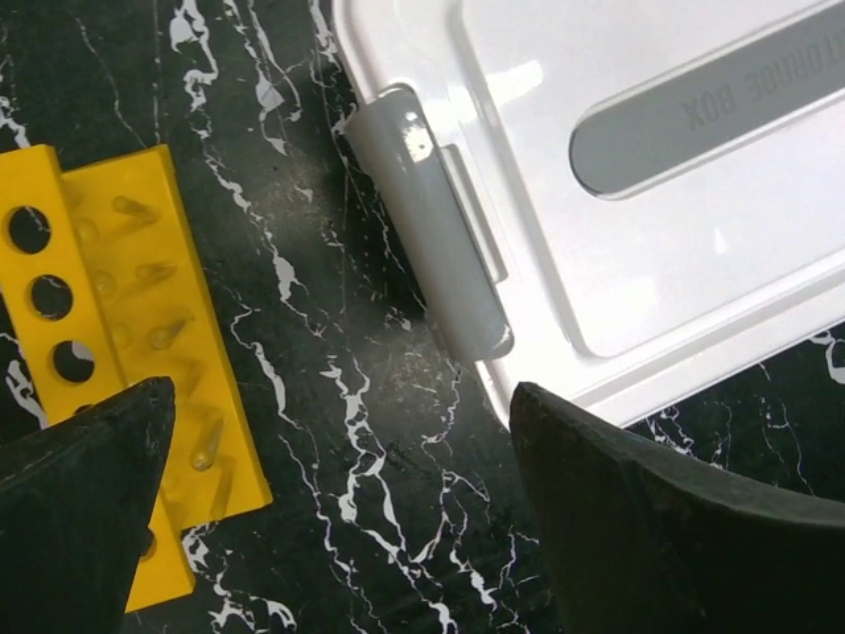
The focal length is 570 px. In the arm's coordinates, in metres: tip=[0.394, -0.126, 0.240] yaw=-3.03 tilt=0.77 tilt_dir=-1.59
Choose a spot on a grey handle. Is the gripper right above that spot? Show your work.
Grey handle: pixel (392, 139)
Spot straight below the gripper: (301, 310)
Offset right in the image ~ 0.027 m
Offset up in the image ~ 0.077 m
Image right, in the arm's axes = (cos(yaw), sin(yaw)) = (cos(-3.03), sin(-3.03)) = (-0.994, -0.111)
Image up, in the arm's axes = (-sin(yaw), cos(yaw)) = (0.111, -0.994)
Move = offset right * image right + offset up * image up = 0.027 * (-0.994, -0.111) + 0.077 * (0.111, -0.994) = (-0.018, -0.080) m
Target = tip + move = (0.394, -0.126) + (-0.018, -0.080) = (0.376, -0.206) m
Length of the move = sqrt((-0.018)**2 + (-0.080)**2) = 0.082 m
Lined up (within 0.02 m)? 0.082 >= 0.02, so no
